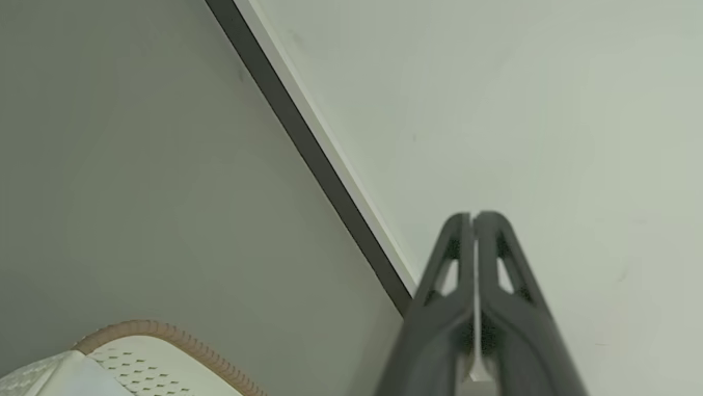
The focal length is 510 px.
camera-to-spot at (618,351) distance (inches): 34.8
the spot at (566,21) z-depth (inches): 24.1
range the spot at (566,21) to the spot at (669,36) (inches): 5.3
